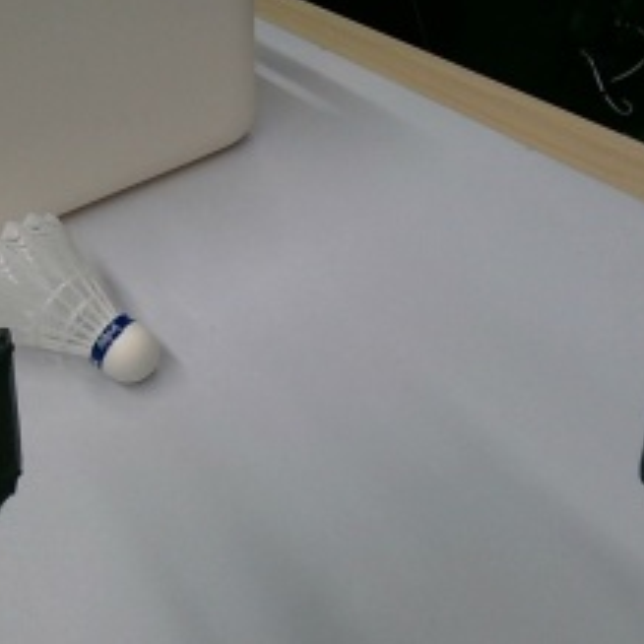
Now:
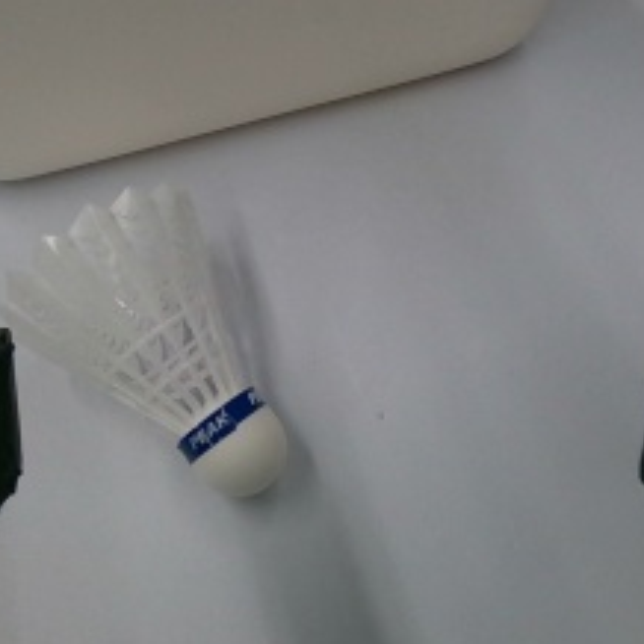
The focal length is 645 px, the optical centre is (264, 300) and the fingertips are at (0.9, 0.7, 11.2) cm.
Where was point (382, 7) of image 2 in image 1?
[152, 109]
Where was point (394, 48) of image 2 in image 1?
[167, 136]
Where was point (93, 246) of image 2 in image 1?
out of view
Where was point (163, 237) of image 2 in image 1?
[47, 244]
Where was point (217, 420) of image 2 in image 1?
[108, 332]
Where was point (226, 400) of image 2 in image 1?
[110, 323]
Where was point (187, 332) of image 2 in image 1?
[73, 292]
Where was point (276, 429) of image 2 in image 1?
[146, 335]
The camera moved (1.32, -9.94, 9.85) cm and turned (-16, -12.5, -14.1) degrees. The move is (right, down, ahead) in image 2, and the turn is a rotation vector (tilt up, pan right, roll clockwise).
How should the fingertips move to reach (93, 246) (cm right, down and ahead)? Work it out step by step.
In image 1: out of view, so can't triangulate
Depth by eye ≈ 16.2 cm
Right of the camera = (x - centre x) * depth / focal length = (93 - 264) * 16.2 / 645 = -4.3 cm
Down from the camera = (y - centre y) * depth / focal length = (246 - 300) * 16.2 / 645 = -1.4 cm
From the fingertips = (right, down, depth) - fingertips = (-4.3, -1.4, 16.2) - (0.9, 0.7, 11.2) = (-5.2, -2.1, 5.0) cm
Between the fingers? no
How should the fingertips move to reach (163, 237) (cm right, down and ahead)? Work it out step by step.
In image 1: (47, 244)
Lens distortion: small
Corrected for the turn = (47, 244) rotated by (16, 12.5, 14.1) degrees = (227, 24)
Parallax in y = 24 - 237 = -213 px
Pixels from centre = 24 - 300 = -276 px
Depth = (focal length * move down - pixels from centre * move ahead) / parallax = (645 * (-9.94) - (-276) * 9.85) / (-213) = (-6411.3 - (-2718.6)) / (-213) = -3692.7 / (-213) = 17.3 cm
Right of the camera = (x - centre x) * depth / focal length = (163 - 264) * 17.3 / 645 = -2.7 cm
Down from the camera = (y - centre y) * depth / focal length = (237 - 300) * 17.3 / 645 = -1.7 cm
From the fingertips = (right, down, depth) - fingertips = (-2.7, -1.7, 17.3) - (0.9, 0.7, 11.2) = (-3.6, -2.4, 6.1) cm
Between the fingers? no
